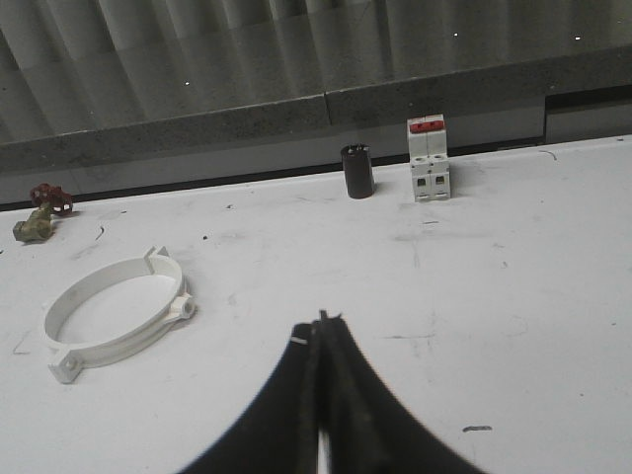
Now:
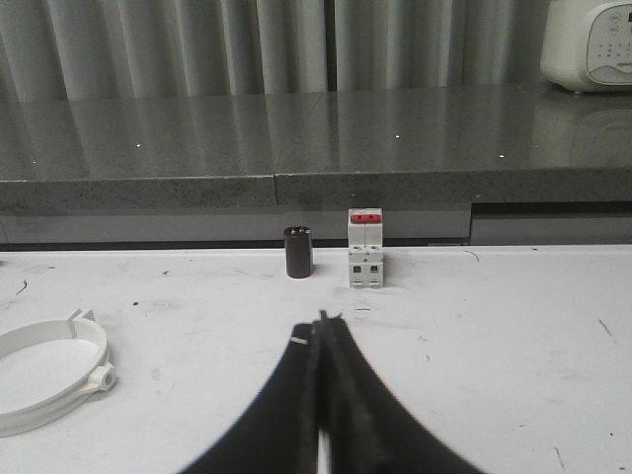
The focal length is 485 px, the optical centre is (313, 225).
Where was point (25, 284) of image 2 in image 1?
[102, 230]
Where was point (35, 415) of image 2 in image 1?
[126, 344]
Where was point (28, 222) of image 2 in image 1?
[96, 172]
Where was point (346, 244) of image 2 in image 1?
[407, 158]
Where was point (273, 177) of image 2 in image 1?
[323, 96]
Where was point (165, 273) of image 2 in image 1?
[229, 206]
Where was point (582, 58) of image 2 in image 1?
out of view
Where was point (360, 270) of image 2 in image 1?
[425, 182]
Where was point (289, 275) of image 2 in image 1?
[351, 196]
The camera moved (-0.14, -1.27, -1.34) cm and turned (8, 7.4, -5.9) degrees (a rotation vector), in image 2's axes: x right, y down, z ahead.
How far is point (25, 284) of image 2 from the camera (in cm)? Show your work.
Same point in image 1: (102, 230)
Lens distortion: small
Corrected for the turn = (102, 230) rotated by (-8, -7.4, 5.9) degrees = (17, 274)
Shift in y = 274 − 284 = -10 px
Pixels from centre = 274 − 225 = 49 px
Depth = (focal length × move down − pixels from centre × move ahead) ÷ shift = (485 × (-1.27) − 49 × (-1.34)) ÷ (-10) = (-615.95 − (-65.66)) ÷ (-10) = -550.29 ÷ (-10) = 55.0 cm
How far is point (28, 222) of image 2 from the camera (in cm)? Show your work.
Same point in image 1: (96, 172)
Lens distortion: small
Corrected for the turn = (96, 172) rotated by (-8, -7.4, 5.9) degrees = (22, 212)
Shift in y = 212 − 222 = -10 px
Pixels from centre = 212 − 225 = -13 px
Depth = (focal length × move down − pixels from centre × move ahead) ÷ shift = (485 × (-1.27) − (-13) × (-1.34)) ÷ (-10) = (-615.95 − 17.42) ÷ (-10) = -633.37 ÷ (-10) = 63.3 cm
